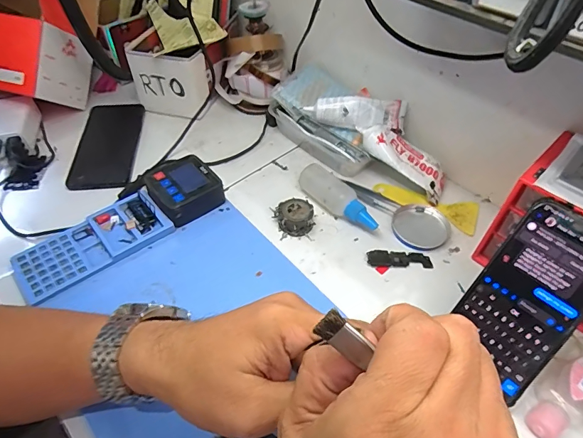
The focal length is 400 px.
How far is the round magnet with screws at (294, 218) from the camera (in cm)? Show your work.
Opposite edges: (294, 197), (294, 237)
Real span across the view: about 4.4 cm
Span in pixels = 237 - 197 = 40 px
Depth = focal length * real span / span in pixels = 400 * 4.4 / 40 = 44.0 cm
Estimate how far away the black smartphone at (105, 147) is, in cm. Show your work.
Opposite edges: (116, 104), (95, 189)
Real span across the view: about 12.2 cm
Span in pixels = sqrt((116 - 95)^2 + (189 - 104)^2) = 88 px
Depth = focal length * real span / span in pixels = 400 * 12.2 / 88 = 55.5 cm
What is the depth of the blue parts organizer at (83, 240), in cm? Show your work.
Opposite edges: (16, 285), (160, 209)
Real span across the view: about 17.0 cm
Span in pixels = sqrt((160 - 16)^2 + (285 - 209)^2) = 163 px
Depth = focal length * real span / span in pixels = 400 * 17.0 / 163 = 41.7 cm
